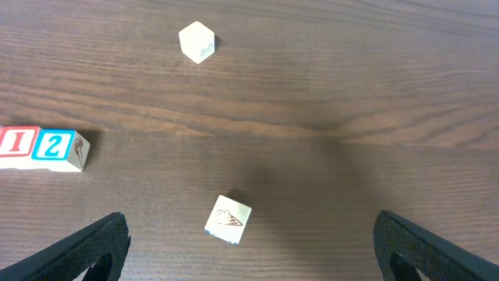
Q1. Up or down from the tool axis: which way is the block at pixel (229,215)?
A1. down

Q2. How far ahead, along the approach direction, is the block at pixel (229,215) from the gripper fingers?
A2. 3.6 in

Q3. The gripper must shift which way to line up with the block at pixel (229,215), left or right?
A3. left

